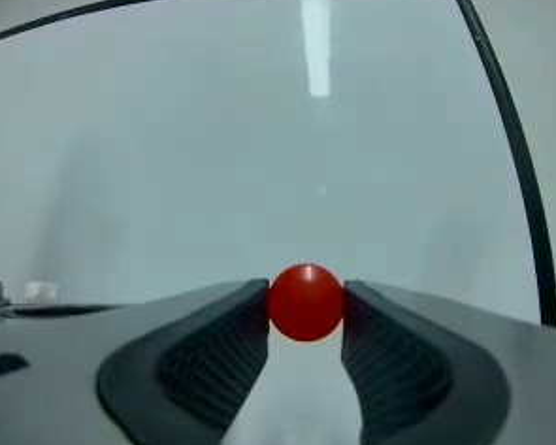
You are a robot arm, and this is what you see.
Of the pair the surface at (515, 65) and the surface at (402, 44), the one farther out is the surface at (515, 65).
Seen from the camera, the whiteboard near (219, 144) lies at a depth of 231 millimetres.
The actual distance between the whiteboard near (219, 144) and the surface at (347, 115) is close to 112 millimetres.
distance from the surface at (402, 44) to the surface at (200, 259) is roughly 271 millimetres
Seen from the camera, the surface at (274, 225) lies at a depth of 216 millimetres.
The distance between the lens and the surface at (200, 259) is 219 millimetres.
